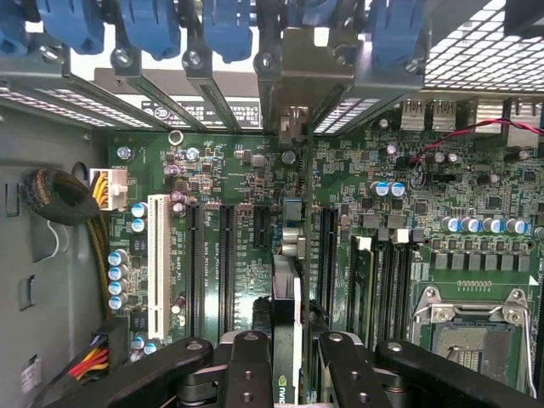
depth reading for the motherboard at (391, 239): 7.9 inches
depth to the surface at (382, 328): 8.3 inches
the surface at (246, 269) / the motherboard at (391, 239) distance: 3.6 inches
the surface at (246, 269) z distance from camera: 8.2 inches
range the surface at (503, 110) to the surface at (440, 147): 1.4 inches
lens-to-surface at (503, 110) distance: 6.9 inches
